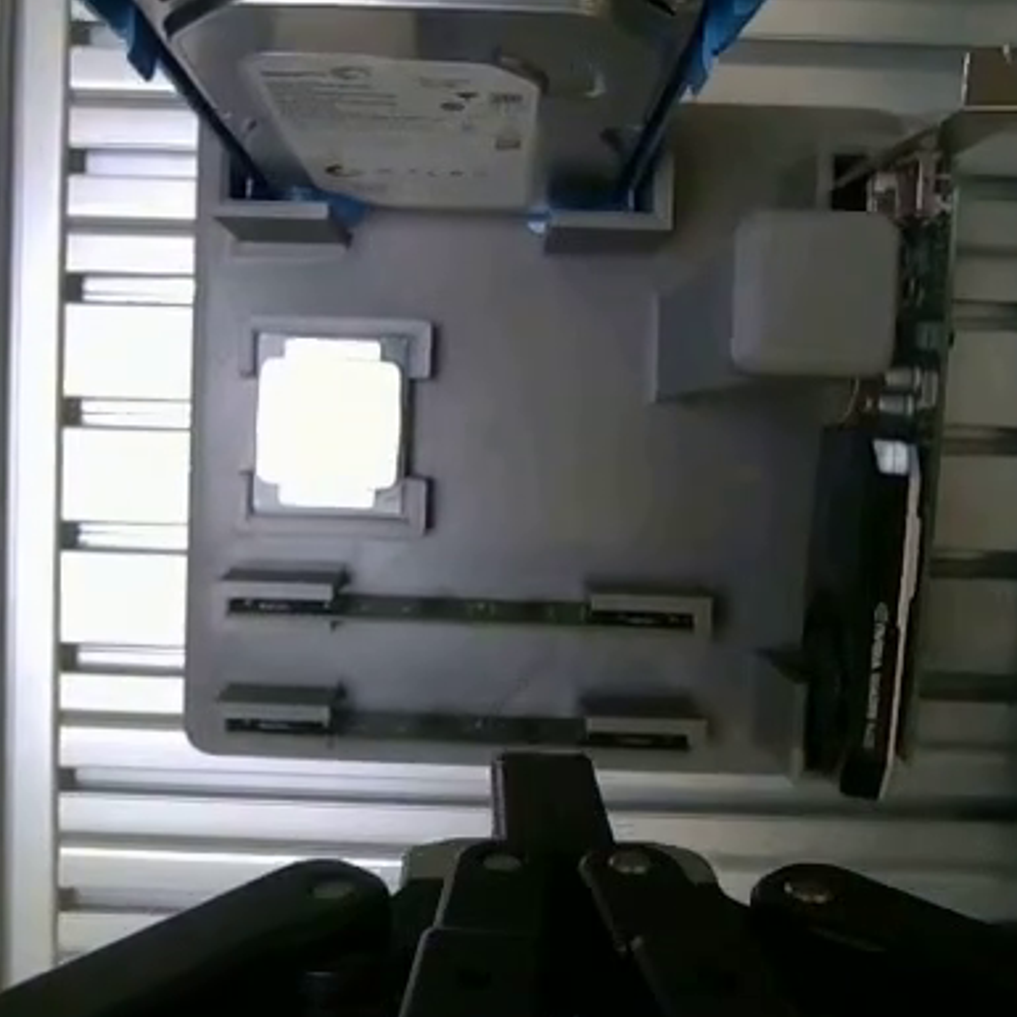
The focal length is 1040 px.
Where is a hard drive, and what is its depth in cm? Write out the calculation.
Position in the image: (392, 43)
Edges: (106, 21), (724, 46)
Size in pixels = sqrt((724 - 106)^2 + (46 - 21)^2) = 619 px
Physical size: about 11.2 cm
Depth = focal length * physical size / size in pixels = 1040 * 11.2 / 619 = 18.8 cm
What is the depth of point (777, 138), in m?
0.32
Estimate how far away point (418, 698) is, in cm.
32.4
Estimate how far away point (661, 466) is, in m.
0.32
